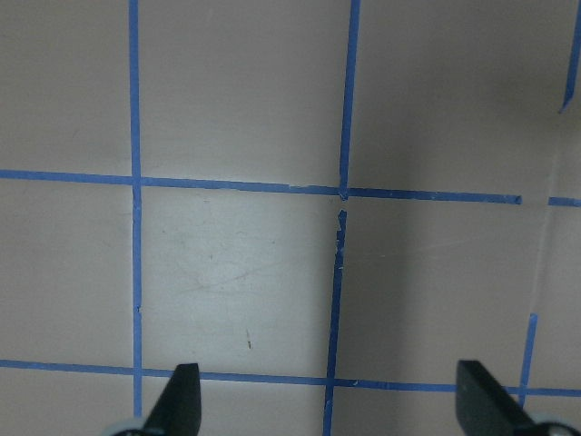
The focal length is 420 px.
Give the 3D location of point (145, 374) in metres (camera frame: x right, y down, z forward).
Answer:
(-0.184, 0.193, 0.525)

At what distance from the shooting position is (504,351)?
514 millimetres

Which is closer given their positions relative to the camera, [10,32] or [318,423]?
[10,32]

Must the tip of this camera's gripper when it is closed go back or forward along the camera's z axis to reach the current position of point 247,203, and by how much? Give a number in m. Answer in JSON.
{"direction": "forward", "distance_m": 0.328}

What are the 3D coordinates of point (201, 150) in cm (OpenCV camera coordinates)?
(-10.4, -7.9, 47.8)

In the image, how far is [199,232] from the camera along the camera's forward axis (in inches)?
19.46

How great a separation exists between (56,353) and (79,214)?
0.18 meters

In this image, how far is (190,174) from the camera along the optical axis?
0.48 metres

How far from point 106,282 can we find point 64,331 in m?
0.09

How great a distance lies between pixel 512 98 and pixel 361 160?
17.7cm

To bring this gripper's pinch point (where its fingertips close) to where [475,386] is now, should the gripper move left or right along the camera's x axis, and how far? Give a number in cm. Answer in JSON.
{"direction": "right", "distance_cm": 4.3}

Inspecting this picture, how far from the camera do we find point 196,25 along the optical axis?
456 millimetres

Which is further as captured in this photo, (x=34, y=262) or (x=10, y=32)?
(x=34, y=262)

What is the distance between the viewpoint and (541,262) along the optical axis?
49.4cm

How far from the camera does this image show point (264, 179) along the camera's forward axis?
48.3cm

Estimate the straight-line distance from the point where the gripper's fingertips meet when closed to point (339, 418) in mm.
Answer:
422

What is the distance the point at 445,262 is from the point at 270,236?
0.21 metres

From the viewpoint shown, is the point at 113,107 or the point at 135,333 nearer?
the point at 113,107

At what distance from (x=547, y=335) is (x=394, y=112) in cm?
32.9

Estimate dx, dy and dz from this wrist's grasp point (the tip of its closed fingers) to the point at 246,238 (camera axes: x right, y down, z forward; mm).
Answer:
(-67, -35, 335)

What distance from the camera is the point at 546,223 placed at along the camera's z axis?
487mm

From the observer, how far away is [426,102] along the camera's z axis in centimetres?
46.5

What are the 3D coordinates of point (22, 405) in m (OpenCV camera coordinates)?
(-0.346, 0.237, 0.534)

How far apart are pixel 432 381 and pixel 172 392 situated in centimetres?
47.4

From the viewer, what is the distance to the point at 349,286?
0.50 m
